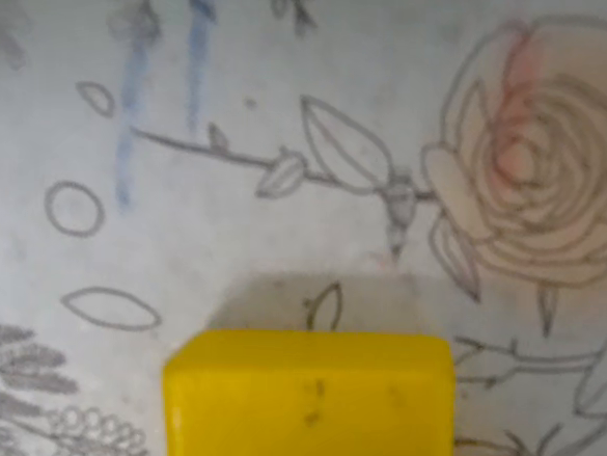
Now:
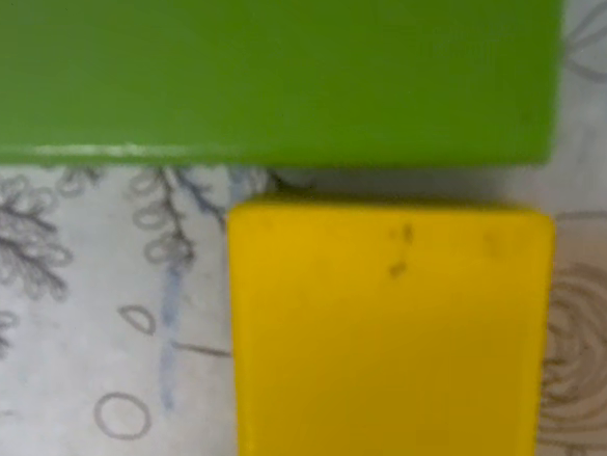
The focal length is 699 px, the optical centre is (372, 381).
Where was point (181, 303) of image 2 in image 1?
[142, 85]
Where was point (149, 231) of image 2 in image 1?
[115, 0]
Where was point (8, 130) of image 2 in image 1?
out of view
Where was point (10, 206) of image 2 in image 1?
out of view
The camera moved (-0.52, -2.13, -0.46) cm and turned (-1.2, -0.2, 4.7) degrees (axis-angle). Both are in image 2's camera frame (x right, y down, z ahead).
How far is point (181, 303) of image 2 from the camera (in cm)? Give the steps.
Match in image 1: (142, 85)
Lens distortion: small, but non-square pixels can throw off triangulation
Depth by eye ≈ 8.1 cm
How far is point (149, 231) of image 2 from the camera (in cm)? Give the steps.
Match in image 1: (115, 0)
Lens distortion: small, but non-square pixels can throw off triangulation
Depth by eye ≈ 7.8 cm
